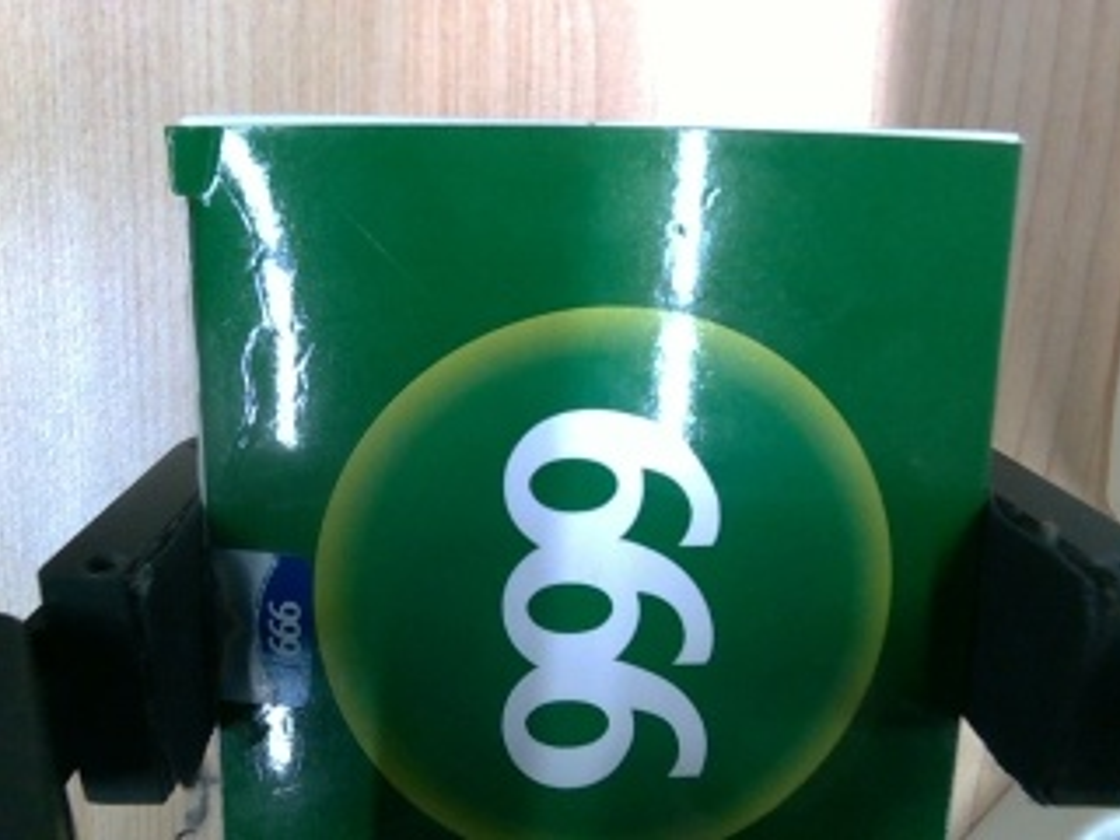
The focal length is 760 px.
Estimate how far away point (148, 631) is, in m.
0.066
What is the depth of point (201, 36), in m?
0.131
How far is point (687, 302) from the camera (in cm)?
6.9
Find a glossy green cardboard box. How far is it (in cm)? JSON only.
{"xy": [596, 351], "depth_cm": 6.9}
